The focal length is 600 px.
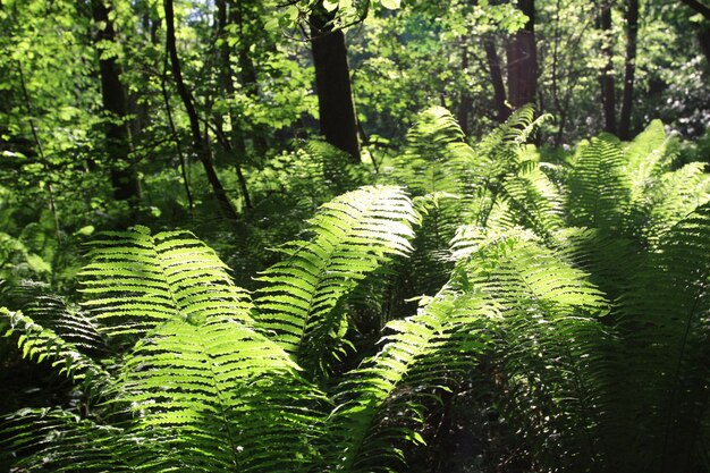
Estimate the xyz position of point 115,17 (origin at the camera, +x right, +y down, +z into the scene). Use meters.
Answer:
(-2.36, -2.16, 5.93)

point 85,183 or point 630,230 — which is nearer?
point 630,230

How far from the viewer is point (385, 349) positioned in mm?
1761

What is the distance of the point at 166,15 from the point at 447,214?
257cm

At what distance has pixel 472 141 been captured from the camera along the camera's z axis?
6242 millimetres

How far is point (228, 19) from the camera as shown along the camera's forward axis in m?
7.88

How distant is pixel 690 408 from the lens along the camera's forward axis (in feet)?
6.47

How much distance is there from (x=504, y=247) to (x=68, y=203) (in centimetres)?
545

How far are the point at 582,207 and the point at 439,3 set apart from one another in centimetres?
339

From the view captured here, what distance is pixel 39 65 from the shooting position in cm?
659

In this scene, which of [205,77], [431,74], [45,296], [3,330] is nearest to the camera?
[45,296]

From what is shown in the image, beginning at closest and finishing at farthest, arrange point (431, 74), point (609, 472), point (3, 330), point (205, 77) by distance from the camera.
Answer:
1. point (609, 472)
2. point (3, 330)
3. point (205, 77)
4. point (431, 74)

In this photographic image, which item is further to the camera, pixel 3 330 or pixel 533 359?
pixel 3 330

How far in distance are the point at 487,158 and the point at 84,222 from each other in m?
5.38

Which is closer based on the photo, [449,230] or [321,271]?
[321,271]

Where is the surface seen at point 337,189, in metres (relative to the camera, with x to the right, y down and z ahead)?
(-0.12, -0.32, 4.19)

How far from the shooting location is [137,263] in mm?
2098

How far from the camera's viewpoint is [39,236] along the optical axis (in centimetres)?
588

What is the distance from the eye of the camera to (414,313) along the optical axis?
301 centimetres

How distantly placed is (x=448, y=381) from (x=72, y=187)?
4.35 metres

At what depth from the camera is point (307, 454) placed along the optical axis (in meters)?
1.72

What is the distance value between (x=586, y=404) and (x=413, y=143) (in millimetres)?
2308

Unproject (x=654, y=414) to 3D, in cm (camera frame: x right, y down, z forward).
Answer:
(101, 60, 202)
